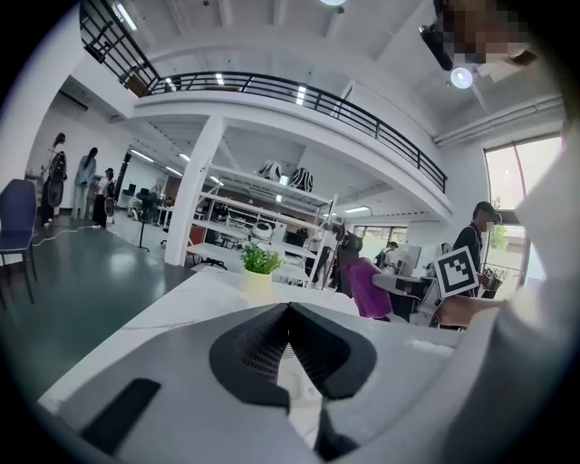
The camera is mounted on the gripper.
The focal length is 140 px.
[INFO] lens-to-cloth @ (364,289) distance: 0.25 m
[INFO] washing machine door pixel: not in frame
